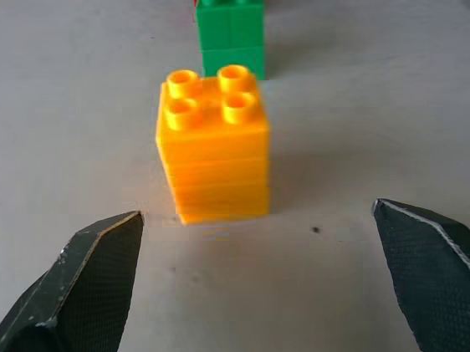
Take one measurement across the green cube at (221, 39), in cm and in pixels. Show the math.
Real size: about 3.2 cm
Opposite edges: (199, 40), (263, 39)
Size in pixels = sqrt((263 - 199)^2 + (40 - 39)^2) = 64 px
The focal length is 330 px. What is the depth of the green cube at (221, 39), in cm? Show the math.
Distance from the camera = focal length * real size / size in pixels = 330 * 3.2 / 64 = 16.5 cm
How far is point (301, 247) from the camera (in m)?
0.111
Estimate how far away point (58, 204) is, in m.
0.133
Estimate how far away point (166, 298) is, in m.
0.105
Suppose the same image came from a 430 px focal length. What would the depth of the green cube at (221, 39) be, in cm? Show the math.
Distance from the camera = focal length * real size / size in pixels = 430 * 3.2 / 64 = 21.5 cm
